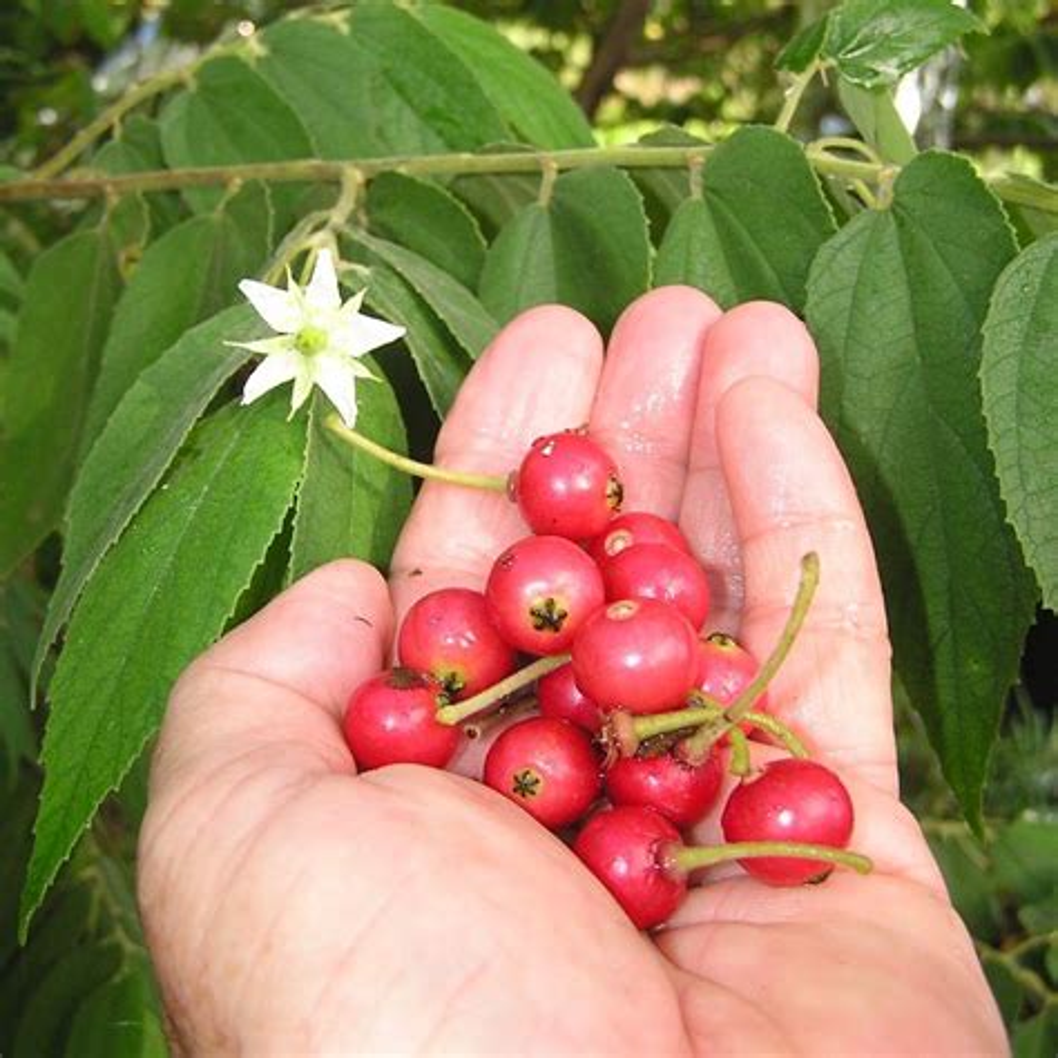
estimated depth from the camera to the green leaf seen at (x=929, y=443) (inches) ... 10.4
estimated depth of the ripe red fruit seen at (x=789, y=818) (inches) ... 9.6
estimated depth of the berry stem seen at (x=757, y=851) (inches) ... 9.6
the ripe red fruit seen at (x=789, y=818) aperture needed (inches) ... 0.5
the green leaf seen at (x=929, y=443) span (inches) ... 3.0
